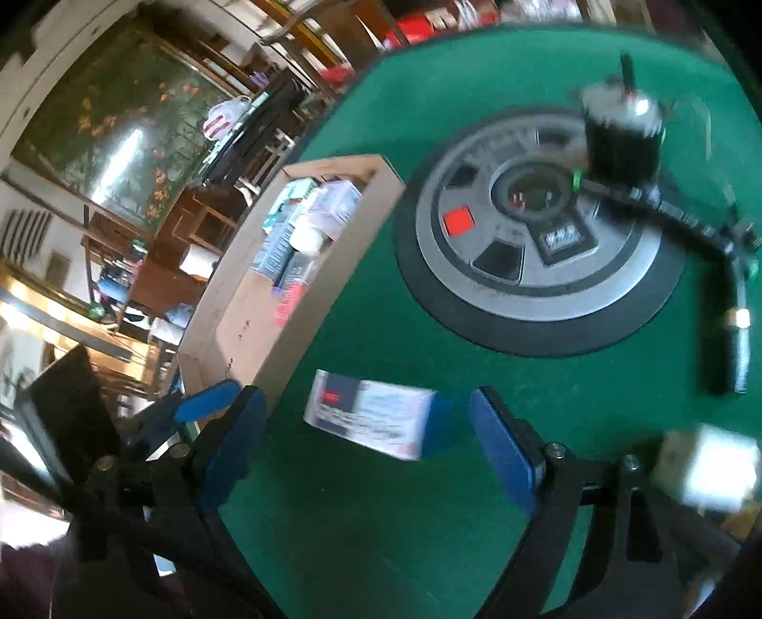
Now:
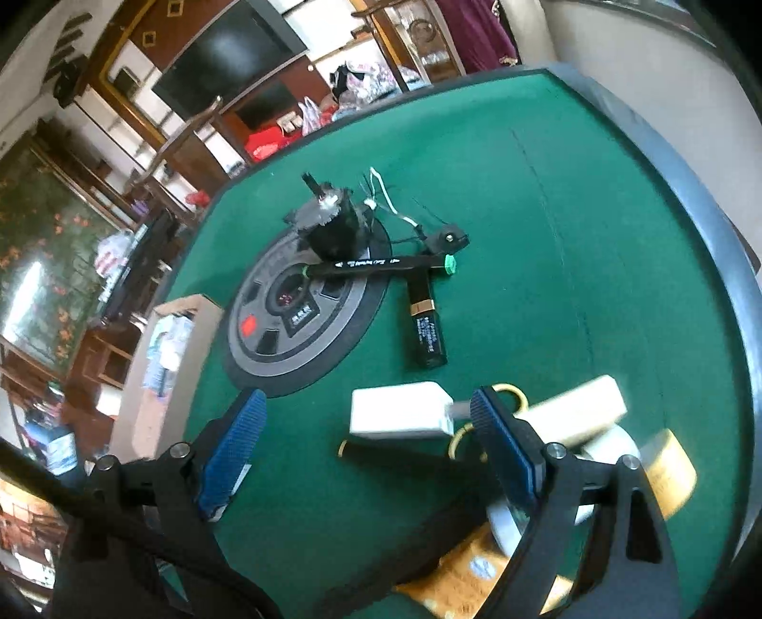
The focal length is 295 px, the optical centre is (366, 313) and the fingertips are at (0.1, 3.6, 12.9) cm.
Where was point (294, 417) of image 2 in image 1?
[541, 400]
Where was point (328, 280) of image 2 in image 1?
[605, 205]
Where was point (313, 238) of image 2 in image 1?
[605, 139]
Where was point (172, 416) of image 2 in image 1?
[297, 327]
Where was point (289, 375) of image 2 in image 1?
[541, 326]
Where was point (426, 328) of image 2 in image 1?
[741, 350]
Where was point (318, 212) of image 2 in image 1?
[630, 111]
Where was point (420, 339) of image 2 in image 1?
[731, 362]
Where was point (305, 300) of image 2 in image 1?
[566, 219]
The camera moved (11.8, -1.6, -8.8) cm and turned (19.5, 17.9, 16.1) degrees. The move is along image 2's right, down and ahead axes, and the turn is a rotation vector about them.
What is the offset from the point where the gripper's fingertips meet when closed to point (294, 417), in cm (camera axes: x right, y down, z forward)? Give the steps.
Match in image 1: (541, 400)
Lens distortion: too large to triangulate
Depth by eye ≈ 21.9 cm
Right of the camera ≈ -5.6 cm
Down from the camera ≈ 8.2 cm
From the fingertips = (right, down, depth) − fingertips = (-5.6, 8.2, 21.9) − (0.1, 3.6, 12.9) = (-5.7, 4.6, 9.0) cm
Is that point where the fingertips would close? no
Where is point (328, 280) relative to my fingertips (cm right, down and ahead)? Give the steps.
Match in image 1: (605, 205)
Lens distortion: too large to triangulate
Depth by eye ≈ 27.4 cm
Right of the camera = (x − centre x) × depth ÷ focal length = (328 − 366) × 27.4 ÷ 295 = -3.5 cm
Down from the camera = (y − centre y) × depth ÷ focal length = (280 − 313) × 27.4 ÷ 295 = -3.1 cm
From the fingertips = (right, down, depth) − fingertips = (-3.5, -3.1, 27.4) − (0.1, 3.6, 12.9) = (-3.6, -6.7, 14.5) cm
Is that point where the fingertips would close? no
